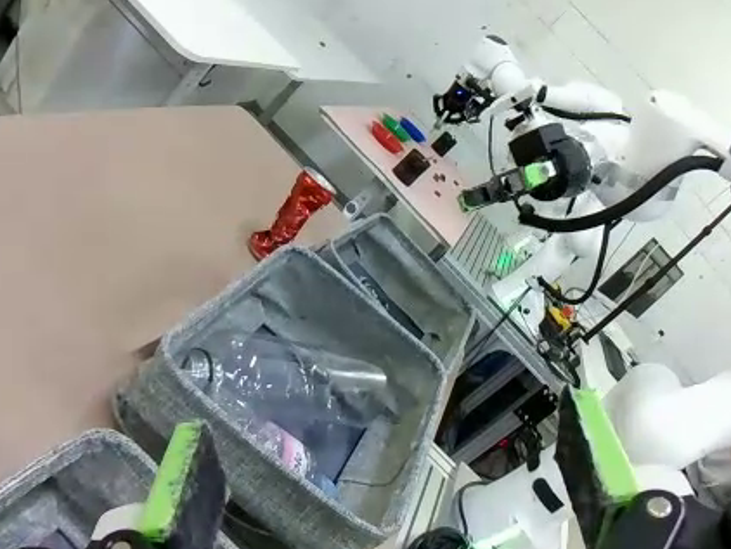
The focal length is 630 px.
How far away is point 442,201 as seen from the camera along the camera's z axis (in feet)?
6.96

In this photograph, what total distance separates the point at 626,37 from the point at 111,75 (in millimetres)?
2482

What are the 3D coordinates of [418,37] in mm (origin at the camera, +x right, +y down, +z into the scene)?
(288, -1283, 3231)

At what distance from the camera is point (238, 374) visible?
0.58 meters

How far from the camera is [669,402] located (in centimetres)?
74.4

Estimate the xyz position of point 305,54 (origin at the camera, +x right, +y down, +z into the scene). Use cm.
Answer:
(-21.8, -80.2, 219.3)

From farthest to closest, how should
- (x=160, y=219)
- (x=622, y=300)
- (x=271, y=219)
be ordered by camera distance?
(x=622, y=300) > (x=271, y=219) > (x=160, y=219)

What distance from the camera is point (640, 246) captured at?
293.8 centimetres

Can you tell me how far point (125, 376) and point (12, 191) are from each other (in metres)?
0.21

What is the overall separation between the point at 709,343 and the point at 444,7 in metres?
2.37

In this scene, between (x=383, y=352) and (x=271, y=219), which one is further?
(x=271, y=219)

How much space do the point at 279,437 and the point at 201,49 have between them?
0.92 metres

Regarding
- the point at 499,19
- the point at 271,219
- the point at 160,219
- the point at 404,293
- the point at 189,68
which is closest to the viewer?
the point at 160,219

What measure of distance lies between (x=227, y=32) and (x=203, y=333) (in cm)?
107.4

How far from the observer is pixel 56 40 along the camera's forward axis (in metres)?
1.81

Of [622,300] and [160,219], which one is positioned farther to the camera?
[622,300]

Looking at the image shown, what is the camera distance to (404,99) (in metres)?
3.35

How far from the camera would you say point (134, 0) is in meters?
1.09

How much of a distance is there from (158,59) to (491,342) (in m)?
1.58

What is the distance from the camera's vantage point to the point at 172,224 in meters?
0.69

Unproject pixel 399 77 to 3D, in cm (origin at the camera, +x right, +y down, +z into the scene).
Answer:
(18.7, -108.1, 332.6)

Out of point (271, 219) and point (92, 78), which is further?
point (92, 78)

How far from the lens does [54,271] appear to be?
0.50m
